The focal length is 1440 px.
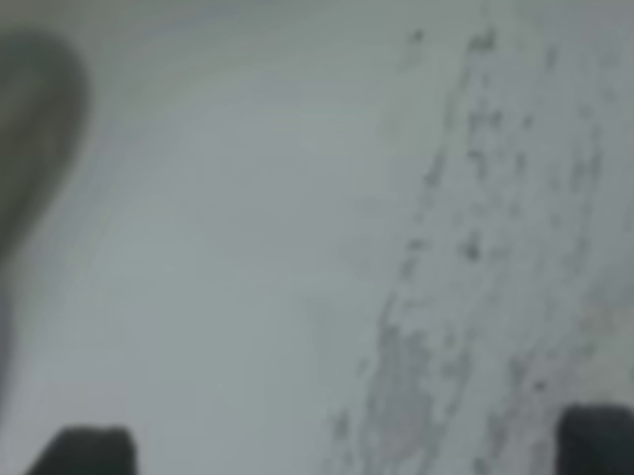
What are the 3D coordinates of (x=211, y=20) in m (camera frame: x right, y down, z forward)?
(-0.013, -0.027, 0.175)

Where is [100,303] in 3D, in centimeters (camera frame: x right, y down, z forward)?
(-2.8, 0.8, 18.5)

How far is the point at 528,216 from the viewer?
0.638ft

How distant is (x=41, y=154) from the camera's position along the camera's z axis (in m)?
0.175

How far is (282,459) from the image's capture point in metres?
0.199

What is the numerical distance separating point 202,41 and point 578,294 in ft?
0.210

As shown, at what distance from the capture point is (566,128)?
0.191 metres

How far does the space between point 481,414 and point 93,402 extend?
0.054 m

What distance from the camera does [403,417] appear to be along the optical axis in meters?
0.201

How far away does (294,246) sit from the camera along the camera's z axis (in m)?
0.188

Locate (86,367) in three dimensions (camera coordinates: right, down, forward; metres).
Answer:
(-0.030, 0.017, 0.187)

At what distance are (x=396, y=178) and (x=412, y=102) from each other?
1.0cm

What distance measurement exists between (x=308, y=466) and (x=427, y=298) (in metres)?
0.028

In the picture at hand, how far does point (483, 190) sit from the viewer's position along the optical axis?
191mm

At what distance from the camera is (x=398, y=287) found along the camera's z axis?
19.4 centimetres

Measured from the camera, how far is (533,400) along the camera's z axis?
0.205 meters

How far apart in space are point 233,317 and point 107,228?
0.83 inches

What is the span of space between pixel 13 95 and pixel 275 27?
0.033 metres
